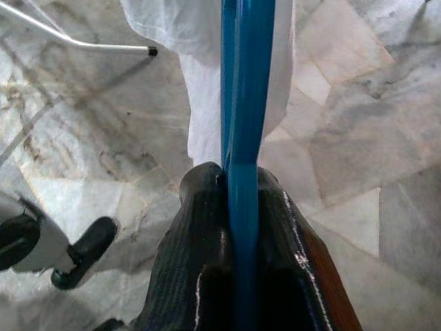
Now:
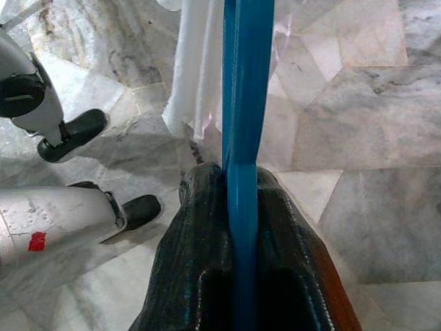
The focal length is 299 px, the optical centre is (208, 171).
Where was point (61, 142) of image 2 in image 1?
[74, 265]
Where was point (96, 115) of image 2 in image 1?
[103, 223]
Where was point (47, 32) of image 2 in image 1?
[34, 158]
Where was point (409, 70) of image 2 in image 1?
[398, 66]
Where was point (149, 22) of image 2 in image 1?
[128, 113]
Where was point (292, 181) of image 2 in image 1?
[330, 219]
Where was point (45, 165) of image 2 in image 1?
[65, 295]
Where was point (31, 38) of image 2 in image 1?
[21, 169]
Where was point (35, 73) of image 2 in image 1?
[23, 212]
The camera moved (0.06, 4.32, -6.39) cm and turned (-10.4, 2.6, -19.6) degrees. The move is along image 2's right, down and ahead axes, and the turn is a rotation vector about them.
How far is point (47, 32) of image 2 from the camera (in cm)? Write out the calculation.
Match in image 1: (34, 158)
Lens distortion: small
With the camera's turn undone = (34, 158) rotated by (10.4, -2.6, 19.6) degrees = (33, 37)
Parallax in x = 33 - 47 = -14 px
Pixels from centre = 33 - 208 = -175 px
Depth = (focal length * move right - pixels from centre * move ahead) / parallax = (299 * 0.06 - (-175) * (-6.39)) / (-14) = (17.94 - 1118.25) / (-14) = -1100.31 / (-14) = 78.6 cm
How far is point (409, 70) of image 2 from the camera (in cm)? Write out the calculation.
Match in image 1: (398, 66)
Lens distortion: small
With the camera's turn undone = (398, 66) rotated by (10.4, -2.6, 19.6) degrees = (425, 78)
Parallax in x = 425 - 409 = 16 px
Pixels from centre = 425 - 208 = 217 px
Depth = (focal length * move right - pixels from centre * move ahead) / parallax = (299 * 0.06 - 217 * (-6.39)) / 16 = (17.94 - (-1386.63)) / 16 = 1404.57 / 16 = 87.8 cm
